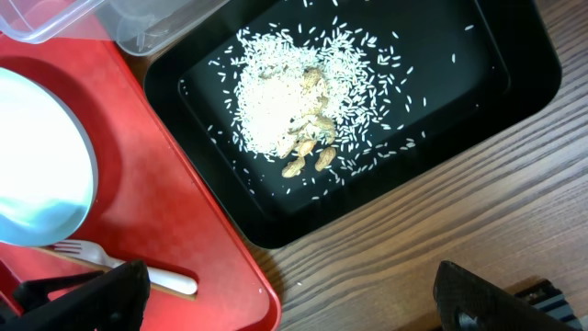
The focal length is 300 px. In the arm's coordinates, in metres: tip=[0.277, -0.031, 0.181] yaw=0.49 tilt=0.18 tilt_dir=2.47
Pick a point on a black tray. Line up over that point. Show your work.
Black tray: at (487, 91)
Spot straight below the gripper: (306, 151)
Gap right in the image ≈ 0.151 m
Gap up in the image ≈ 0.053 m
Image right, in the arm's axes = (cos(yaw), sin(yaw)) = (cos(0.49), sin(0.49)) = (0.882, 0.471)
Image up, in the arm's axes = (-sin(yaw), cos(yaw)) = (-0.471, 0.882)
Move = gap right · image right + gap up · image up = 0.151 · (0.882, 0.471) + 0.053 · (-0.471, 0.882) = (0.108, 0.118) m
Goal = tip + move = (0.277, -0.031) + (0.108, 0.118) = (0.385, 0.087) m
Distance to move = √(0.108² + 0.118²) = 0.160 m
Lined up already (within 0.02 m)? 0.160 ≥ 0.02, so no
